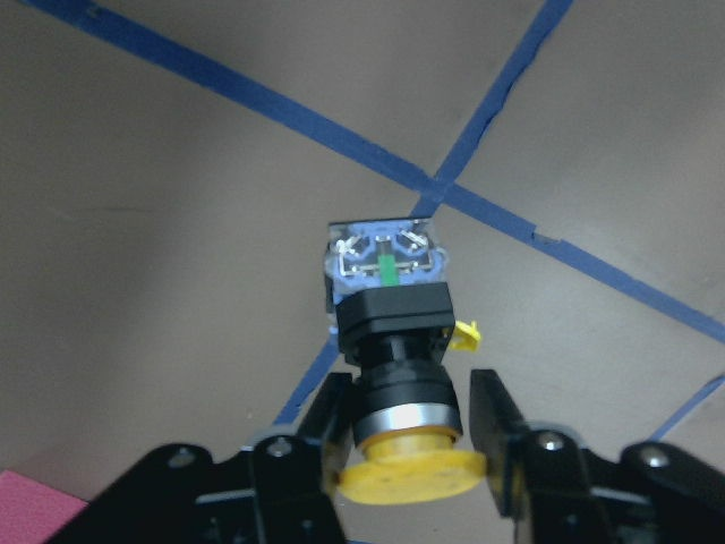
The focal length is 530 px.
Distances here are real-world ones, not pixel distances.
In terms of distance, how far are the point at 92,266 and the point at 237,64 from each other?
0.341 ft

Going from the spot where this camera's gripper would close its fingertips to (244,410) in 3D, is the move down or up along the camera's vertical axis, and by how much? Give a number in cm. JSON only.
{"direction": "down", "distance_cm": 3.4}

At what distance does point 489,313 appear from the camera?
273mm

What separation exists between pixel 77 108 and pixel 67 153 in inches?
0.71

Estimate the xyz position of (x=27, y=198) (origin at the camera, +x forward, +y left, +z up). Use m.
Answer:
(0.204, 0.133, 0.028)

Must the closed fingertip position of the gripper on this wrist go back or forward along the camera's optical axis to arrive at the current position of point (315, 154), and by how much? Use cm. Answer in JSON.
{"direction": "forward", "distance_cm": 5.7}

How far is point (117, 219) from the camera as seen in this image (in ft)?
0.701

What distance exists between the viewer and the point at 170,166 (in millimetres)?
208

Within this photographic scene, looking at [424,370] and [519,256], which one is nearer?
[424,370]

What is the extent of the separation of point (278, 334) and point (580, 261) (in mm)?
155

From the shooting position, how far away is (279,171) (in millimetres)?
217

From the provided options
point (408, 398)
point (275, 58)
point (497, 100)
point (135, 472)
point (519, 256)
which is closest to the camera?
point (135, 472)

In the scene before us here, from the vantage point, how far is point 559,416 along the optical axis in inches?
12.69

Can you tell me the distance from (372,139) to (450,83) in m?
0.038

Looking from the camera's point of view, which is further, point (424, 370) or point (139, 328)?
point (139, 328)

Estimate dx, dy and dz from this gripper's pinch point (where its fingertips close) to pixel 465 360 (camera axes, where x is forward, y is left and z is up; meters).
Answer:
(0.126, -0.039, -0.010)

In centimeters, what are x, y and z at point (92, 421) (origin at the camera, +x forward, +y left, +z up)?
(25.9, 13.7, -7.4)

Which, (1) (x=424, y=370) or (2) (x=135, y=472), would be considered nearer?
(2) (x=135, y=472)

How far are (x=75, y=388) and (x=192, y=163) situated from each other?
0.125 m

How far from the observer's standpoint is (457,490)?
0.137m

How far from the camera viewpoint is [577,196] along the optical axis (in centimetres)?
24.9

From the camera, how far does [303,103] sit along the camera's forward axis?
0.206 meters

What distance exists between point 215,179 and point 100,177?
4.3 centimetres

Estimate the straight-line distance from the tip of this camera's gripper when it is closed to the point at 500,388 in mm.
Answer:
30

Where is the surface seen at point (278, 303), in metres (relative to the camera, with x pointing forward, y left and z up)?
(0.246, 0.044, -0.015)

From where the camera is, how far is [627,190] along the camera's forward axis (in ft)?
0.830

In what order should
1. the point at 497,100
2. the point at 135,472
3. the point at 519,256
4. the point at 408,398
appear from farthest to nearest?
the point at 519,256
the point at 497,100
the point at 408,398
the point at 135,472
